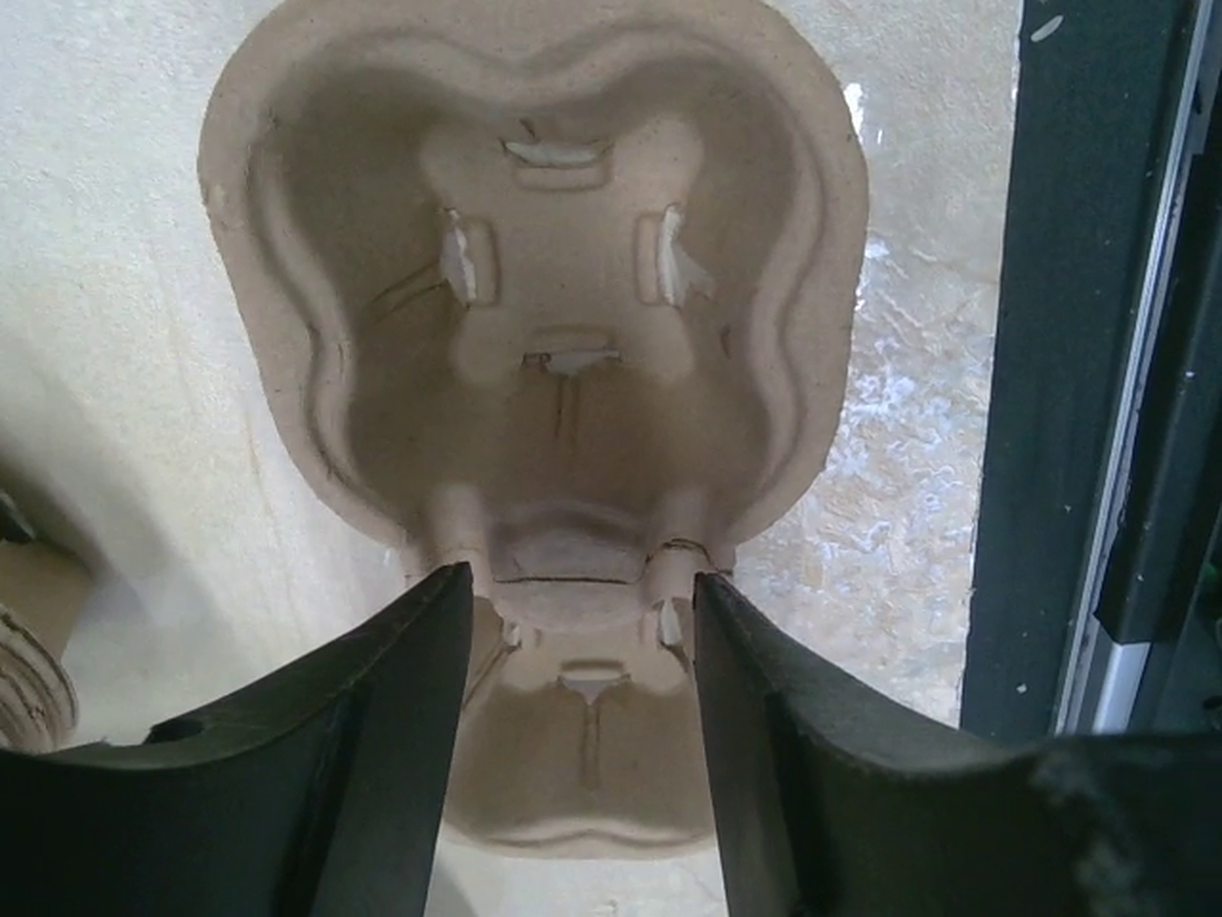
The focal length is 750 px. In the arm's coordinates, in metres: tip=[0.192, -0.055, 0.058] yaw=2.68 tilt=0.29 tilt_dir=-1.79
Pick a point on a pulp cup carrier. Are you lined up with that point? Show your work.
Pulp cup carrier: at (545, 365)
Where the gripper would land: (584, 575)
Error right in the image ≈ -0.014 m
Error up in the image ≈ 0.026 m
Image right, in the arm's axes = (cos(yaw), sin(yaw)) = (cos(2.68), sin(2.68)) = (-0.895, 0.445)
Image up, in the arm's axes = (-sin(yaw), cos(yaw)) = (-0.445, -0.895)
Move = error right · image right + error up · image up = -0.014 · (-0.895, 0.445) + 0.026 · (-0.445, -0.895) = (0.001, -0.029) m
New position = tip + move = (0.192, -0.055) + (0.001, -0.029) = (0.193, -0.084) m
Length of the move = √(0.001² + (-0.029)²) = 0.029 m
Lined up (within 0.02 m)? 0.029 ≥ 0.02, so no
